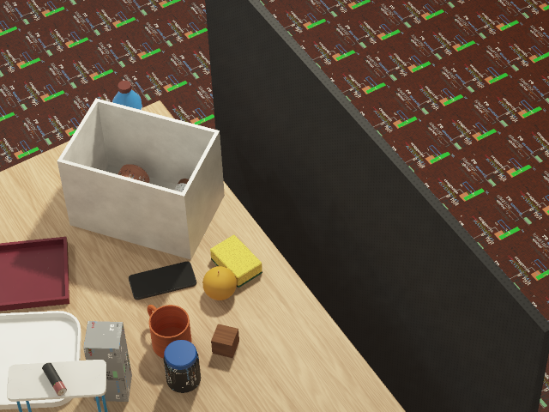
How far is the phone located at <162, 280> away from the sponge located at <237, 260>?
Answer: 0.17 metres
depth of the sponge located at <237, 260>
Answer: 3.46 metres
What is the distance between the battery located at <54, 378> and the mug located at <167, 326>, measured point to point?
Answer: 0.40 metres
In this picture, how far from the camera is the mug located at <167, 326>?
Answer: 3.39 metres
